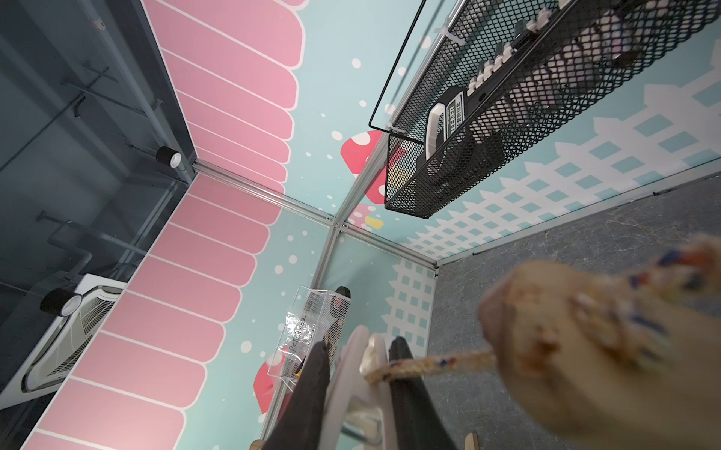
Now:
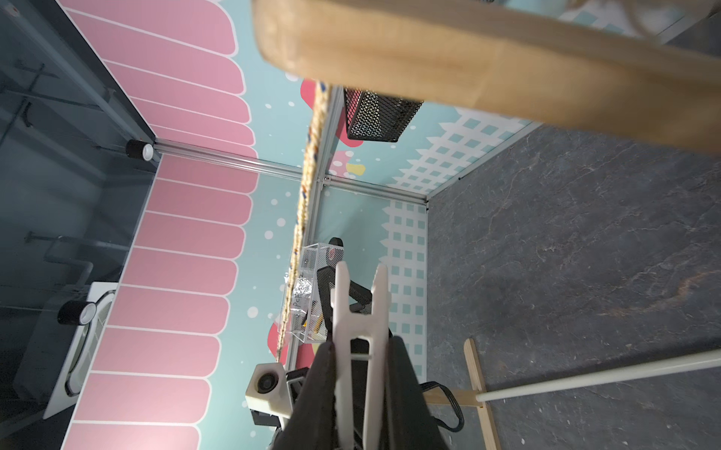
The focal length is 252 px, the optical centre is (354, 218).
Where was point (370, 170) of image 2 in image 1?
[387, 227]
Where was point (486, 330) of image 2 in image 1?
[487, 423]
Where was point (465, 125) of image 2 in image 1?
[486, 208]
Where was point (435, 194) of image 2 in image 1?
[446, 262]
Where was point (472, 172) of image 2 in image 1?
[487, 251]
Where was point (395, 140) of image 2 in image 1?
[427, 217]
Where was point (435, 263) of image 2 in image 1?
[438, 334]
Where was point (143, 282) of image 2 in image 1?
[148, 292]
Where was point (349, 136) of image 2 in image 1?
[386, 206]
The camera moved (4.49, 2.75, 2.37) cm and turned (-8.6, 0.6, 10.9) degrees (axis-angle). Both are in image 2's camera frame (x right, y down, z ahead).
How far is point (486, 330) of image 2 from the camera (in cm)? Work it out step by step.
Same point in image 1: (487, 423)
Lens distortion: small, but non-square pixels can throw off triangulation
Depth by eye ≈ 57.3 cm
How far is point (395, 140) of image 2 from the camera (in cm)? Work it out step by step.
Same point in image 1: (427, 217)
Lens distortion: small
With the camera's turn undone = (427, 217) rotated by (8.6, -0.6, -10.9) degrees = (420, 165)
Disparity in x = 420 - 395 = 25 px
Pixels from centre = 420 - 354 = 66 px
Depth = (focal length × move right - pixels from centre × move ahead) / disparity = (252 × 4.49 - 66 × 2.37) / 25 = (1131.48 - 156.42) / 25 = 975.06 / 25 = 39.0 cm
